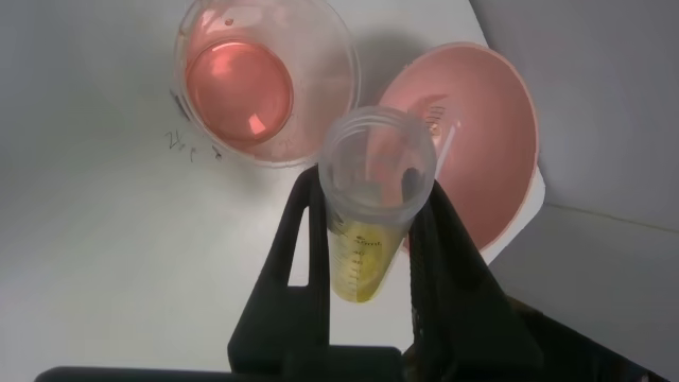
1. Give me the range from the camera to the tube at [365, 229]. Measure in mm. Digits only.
100
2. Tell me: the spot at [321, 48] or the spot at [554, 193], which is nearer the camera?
spot at [321, 48]
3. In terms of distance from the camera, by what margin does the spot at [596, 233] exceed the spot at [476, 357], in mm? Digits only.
318
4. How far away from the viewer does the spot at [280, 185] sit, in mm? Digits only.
264
